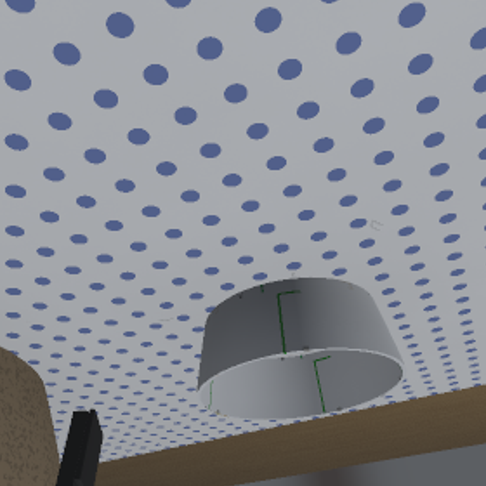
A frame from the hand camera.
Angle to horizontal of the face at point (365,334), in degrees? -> 81
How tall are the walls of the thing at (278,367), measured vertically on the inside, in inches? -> 1.1
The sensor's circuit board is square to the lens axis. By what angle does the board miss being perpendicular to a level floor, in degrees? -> 34
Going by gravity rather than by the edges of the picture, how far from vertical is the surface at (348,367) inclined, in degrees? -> 10
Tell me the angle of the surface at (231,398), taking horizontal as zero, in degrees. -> 81
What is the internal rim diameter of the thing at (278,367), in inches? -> 3.1
